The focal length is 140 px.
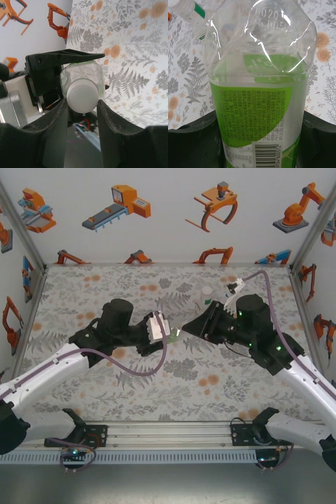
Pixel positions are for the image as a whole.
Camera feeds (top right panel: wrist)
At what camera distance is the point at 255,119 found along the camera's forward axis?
69 millimetres

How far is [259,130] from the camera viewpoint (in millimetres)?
71

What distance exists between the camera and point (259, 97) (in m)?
0.063

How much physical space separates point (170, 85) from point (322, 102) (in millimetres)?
486

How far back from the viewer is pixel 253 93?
0.205 feet

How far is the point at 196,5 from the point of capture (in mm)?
265

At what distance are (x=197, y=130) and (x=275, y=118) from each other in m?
0.038

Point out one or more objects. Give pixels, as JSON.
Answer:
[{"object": "labelled clear bottle", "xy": [257, 105]}]

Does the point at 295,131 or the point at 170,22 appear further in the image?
the point at 170,22

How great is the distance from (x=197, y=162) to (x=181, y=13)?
0.877 feet

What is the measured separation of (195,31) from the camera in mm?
306

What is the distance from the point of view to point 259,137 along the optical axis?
0.072 m

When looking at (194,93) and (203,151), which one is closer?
(203,151)

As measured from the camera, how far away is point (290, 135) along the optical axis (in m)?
0.072

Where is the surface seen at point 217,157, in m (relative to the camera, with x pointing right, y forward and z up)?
(-0.022, 0.089, -0.047)

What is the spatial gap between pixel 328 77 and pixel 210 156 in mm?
314

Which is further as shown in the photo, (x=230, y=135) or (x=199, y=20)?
(x=199, y=20)

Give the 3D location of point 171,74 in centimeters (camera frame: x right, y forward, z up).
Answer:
(-28.7, 50.0, 3.4)
